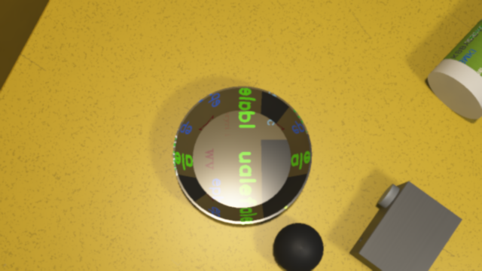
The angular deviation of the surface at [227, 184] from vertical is 90 deg.
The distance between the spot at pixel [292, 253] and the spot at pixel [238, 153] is 10 cm.
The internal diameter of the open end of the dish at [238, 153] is 11 cm.
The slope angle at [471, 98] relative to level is 89 deg.
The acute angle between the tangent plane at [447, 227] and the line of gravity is 90 deg.
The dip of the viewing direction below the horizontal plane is 80 deg.
